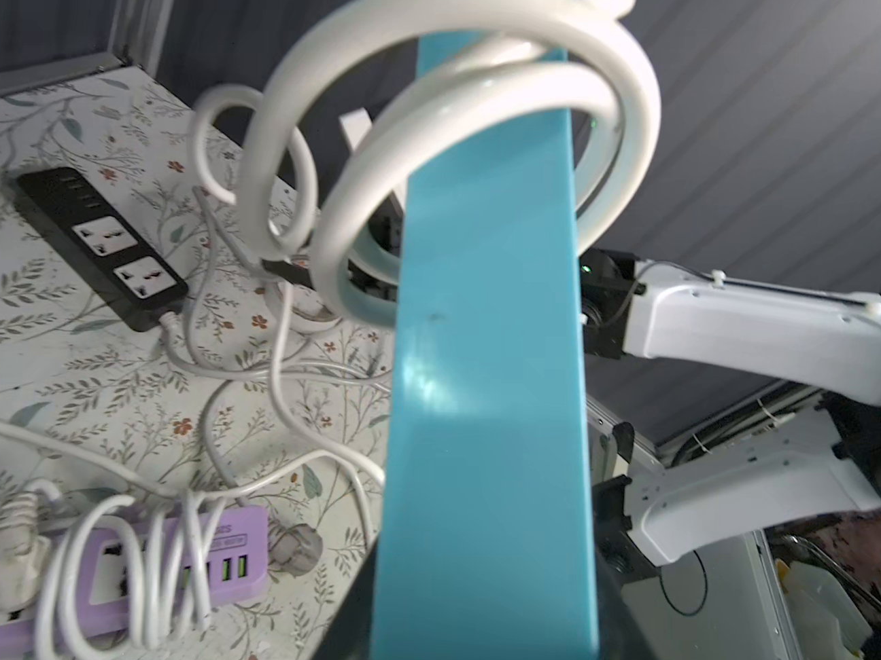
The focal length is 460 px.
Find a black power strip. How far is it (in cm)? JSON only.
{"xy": [60, 203], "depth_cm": 40.1}
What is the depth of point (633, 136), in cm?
9.3
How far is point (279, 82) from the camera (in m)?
0.079
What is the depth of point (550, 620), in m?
0.063
